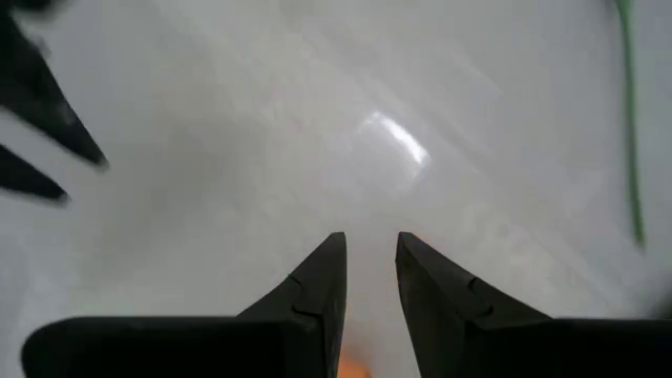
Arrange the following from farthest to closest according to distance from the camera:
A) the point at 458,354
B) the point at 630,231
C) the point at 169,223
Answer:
the point at 169,223 > the point at 630,231 > the point at 458,354

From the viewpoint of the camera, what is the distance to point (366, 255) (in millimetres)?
285

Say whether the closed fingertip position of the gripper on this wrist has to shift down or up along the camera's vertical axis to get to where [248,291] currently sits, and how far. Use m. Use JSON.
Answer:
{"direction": "down", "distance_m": 0.070}

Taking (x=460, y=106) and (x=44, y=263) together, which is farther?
(x=44, y=263)

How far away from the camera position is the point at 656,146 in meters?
0.257

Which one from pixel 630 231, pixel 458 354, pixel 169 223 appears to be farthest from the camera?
pixel 169 223

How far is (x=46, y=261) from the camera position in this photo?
0.337m

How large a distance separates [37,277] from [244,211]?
0.230 meters

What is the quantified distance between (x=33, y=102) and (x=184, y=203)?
5.38 inches

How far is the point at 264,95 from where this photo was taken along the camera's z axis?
0.315 meters

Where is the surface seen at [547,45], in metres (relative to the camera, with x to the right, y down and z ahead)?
(0.170, -0.121, 0.277)

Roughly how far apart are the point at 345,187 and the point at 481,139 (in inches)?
4.70

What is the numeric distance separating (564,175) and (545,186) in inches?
0.65

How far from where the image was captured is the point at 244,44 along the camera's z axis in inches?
12.72

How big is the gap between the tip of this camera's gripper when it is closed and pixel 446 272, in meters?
0.036

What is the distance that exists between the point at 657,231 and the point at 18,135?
1.958ft

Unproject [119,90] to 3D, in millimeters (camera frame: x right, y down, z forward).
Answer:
(-227, -103, 341)

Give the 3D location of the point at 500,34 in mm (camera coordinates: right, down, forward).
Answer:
(134, -134, 284)

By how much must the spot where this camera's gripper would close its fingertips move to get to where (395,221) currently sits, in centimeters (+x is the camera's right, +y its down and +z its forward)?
(3.4, 0.6, 17.5)

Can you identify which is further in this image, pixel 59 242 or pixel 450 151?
pixel 59 242

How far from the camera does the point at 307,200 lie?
29.8cm

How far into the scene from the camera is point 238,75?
0.321m

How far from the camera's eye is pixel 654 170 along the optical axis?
0.255 meters

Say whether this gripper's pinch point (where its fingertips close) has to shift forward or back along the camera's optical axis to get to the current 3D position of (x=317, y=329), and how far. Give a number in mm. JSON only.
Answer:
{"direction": "back", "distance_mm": 51}

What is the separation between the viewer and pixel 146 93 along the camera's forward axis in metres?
0.336

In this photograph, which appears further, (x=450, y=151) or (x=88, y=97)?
(x=88, y=97)
